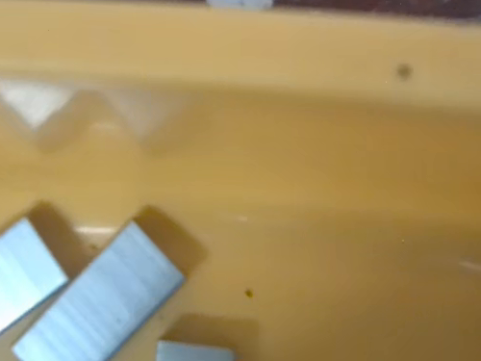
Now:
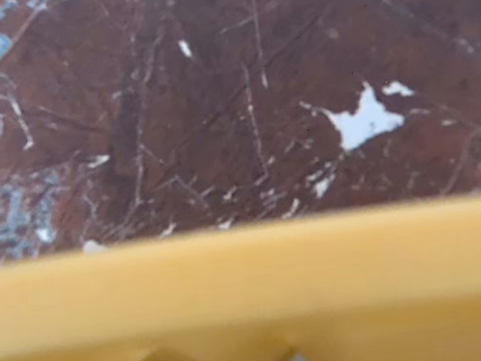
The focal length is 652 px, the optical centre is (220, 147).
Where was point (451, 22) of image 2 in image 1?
out of view
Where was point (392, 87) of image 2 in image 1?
out of view
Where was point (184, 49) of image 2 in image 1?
out of view
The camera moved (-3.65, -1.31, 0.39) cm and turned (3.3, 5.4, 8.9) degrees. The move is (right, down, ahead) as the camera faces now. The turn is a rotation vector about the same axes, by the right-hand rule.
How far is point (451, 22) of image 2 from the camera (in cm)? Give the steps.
In image 1: out of view, so can't triangulate
Depth: about 11.5 cm
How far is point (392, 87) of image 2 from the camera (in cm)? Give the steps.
In image 1: out of view, so can't triangulate
Depth: about 11.3 cm
